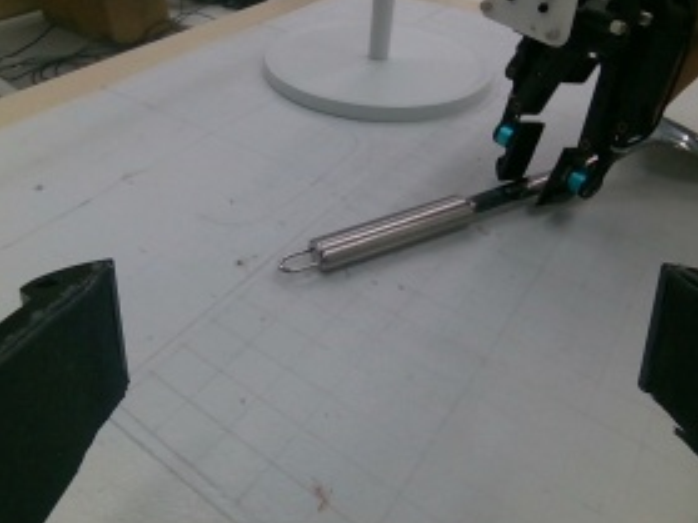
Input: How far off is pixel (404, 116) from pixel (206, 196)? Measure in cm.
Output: Approximately 17.4 cm.
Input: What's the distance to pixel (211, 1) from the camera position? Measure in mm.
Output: It's 2353 mm away.
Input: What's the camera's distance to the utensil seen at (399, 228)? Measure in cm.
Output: Its depth is about 31.3 cm.
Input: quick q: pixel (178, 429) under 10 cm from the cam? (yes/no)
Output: No
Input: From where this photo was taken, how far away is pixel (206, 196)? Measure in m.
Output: Depth: 0.344 m.
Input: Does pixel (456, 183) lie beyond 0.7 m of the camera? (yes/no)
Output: No
